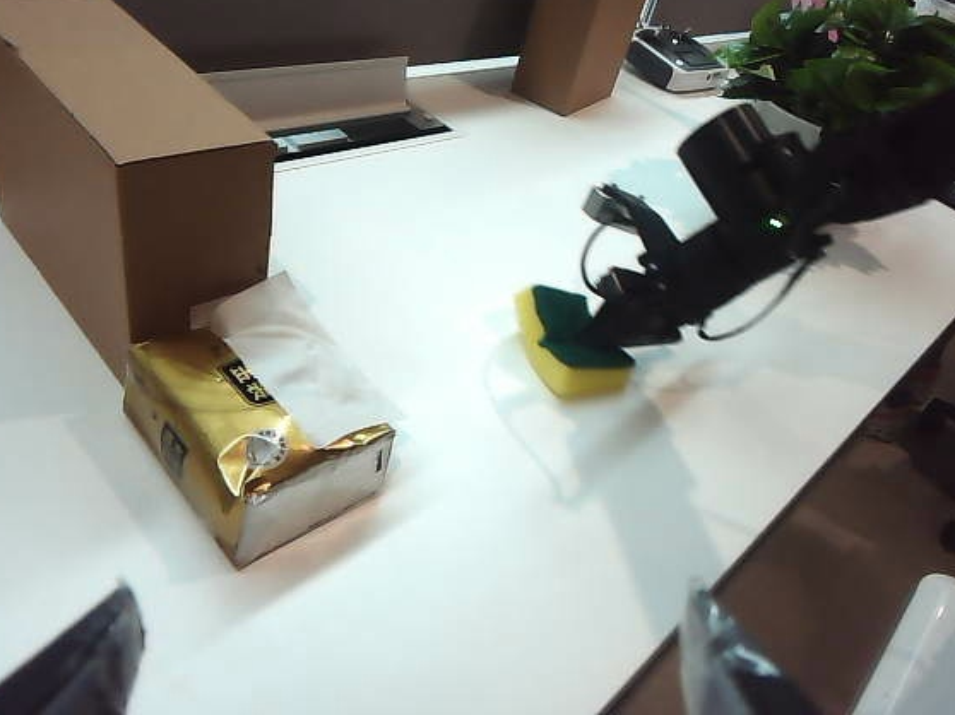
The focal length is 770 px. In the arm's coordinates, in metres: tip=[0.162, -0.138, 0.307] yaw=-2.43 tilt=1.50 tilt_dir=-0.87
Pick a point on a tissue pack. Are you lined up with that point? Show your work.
Tissue pack: at (255, 442)
Spot straight below the gripper: below the picture
Gap right in the picture ≈ -0.079 m
Gap up in the picture ≈ 0.250 m
Picture right, in the arm's axes = (cos(yaw), sin(yaw)) = (cos(-2.43), sin(-2.43)) = (-0.757, -0.653)
Picture up, in the arm's axes = (-sin(yaw), cos(yaw)) = (0.653, -0.757)
Move = gap right * picture right + gap up * picture up = -0.079 * (-0.757, -0.653) + 0.250 * (0.653, -0.757) = (0.223, -0.138) m
New position = tip + move = (0.162, -0.138) + (0.223, -0.138) = (0.385, -0.276) m
Length of the move = sqrt(0.223^2 + (-0.138)^2) = 0.262 m
Lined up (within 0.02 m)? 0.262 >= 0.02, so no
